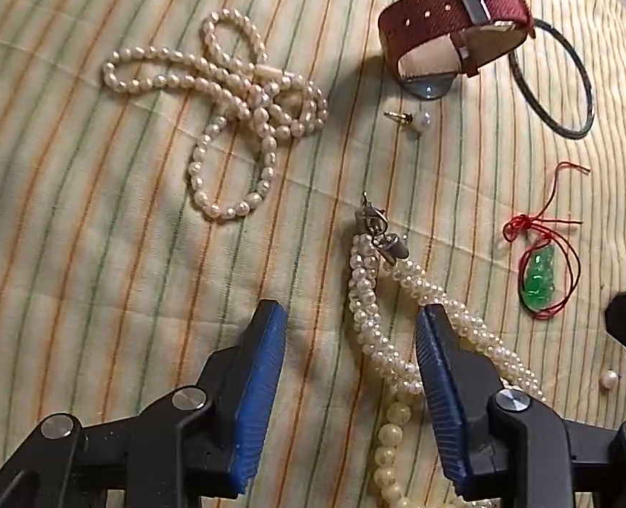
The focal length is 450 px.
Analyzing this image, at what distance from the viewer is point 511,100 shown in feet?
0.58

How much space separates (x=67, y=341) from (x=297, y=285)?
0.07 metres

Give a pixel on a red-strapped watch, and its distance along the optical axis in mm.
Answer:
(455, 23), 117 mm

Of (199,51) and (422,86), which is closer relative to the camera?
(199,51)

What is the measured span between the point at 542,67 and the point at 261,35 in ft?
0.48

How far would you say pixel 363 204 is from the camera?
14.4cm

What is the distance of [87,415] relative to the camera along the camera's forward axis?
10.9 cm

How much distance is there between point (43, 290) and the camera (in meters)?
0.11

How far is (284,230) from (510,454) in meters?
0.09

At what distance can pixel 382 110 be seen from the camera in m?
0.15

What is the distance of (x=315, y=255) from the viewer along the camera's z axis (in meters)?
0.14

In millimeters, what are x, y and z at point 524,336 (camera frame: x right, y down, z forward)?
(83, 35, 163)

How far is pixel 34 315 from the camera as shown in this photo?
0.350ft

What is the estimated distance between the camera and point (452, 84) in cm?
16.9

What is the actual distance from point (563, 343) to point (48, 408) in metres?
0.19

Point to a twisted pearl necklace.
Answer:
(366,309)

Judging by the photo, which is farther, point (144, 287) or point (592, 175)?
point (592, 175)

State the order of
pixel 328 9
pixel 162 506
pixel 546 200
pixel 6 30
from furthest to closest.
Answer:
pixel 546 200, pixel 328 9, pixel 6 30, pixel 162 506

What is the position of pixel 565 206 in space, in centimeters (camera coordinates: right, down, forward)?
(11.5, -2.0, 18.1)
